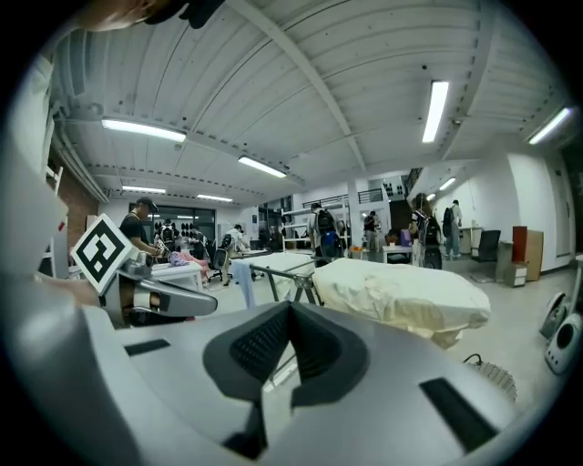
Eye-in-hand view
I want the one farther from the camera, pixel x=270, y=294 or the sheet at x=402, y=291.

Pixel x=270, y=294.

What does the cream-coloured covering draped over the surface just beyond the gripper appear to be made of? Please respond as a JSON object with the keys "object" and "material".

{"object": "cream-coloured covering", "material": "fabric"}

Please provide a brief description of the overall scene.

The photograph shows a wide, fisheye view of a large indoor workspace with a white ceiling and long, bright light fixtures. Several people, some wearing backpacks, stand around the room among tables and equipment. A grey gripper with dark inner fingers occupies the foreground, and a cream-coloured draped surface lies just beyond it.

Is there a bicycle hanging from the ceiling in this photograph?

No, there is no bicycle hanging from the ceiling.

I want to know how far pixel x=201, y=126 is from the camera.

~1.63 meters.

